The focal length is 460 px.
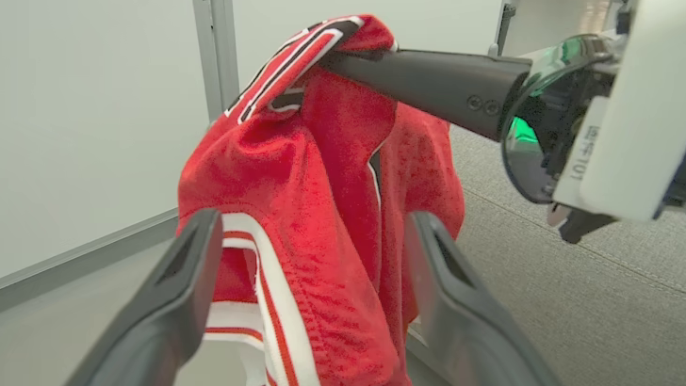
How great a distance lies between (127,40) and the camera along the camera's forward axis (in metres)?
0.731

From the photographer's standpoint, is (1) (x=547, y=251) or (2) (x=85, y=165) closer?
(1) (x=547, y=251)

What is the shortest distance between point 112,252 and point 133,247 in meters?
0.041

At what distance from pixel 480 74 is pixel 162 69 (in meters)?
0.742

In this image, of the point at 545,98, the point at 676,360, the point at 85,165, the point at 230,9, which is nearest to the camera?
the point at 545,98

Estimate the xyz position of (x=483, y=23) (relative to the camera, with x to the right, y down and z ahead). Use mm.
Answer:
(427, -519, 1452)

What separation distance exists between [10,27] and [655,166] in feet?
2.490

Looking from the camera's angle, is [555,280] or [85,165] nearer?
[555,280]

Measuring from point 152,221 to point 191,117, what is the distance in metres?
0.224

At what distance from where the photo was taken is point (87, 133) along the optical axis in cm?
73.6

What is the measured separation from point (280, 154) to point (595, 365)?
1.326ft

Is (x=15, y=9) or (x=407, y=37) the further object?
(x=407, y=37)

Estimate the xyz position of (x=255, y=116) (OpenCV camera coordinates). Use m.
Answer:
(-0.034, -0.030, 0.179)

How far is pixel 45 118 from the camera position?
68.2 cm

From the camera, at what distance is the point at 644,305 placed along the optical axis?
1.357ft

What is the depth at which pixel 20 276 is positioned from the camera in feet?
2.421

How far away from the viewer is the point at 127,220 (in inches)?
33.45

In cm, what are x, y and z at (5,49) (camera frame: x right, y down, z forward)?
(-47.8, -20.6, 60.9)

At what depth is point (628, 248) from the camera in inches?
17.09

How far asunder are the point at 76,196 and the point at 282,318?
0.756m

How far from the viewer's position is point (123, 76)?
748 millimetres

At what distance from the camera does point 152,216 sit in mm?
887

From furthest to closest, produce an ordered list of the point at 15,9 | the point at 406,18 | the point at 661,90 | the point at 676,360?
the point at 406,18, the point at 15,9, the point at 676,360, the point at 661,90
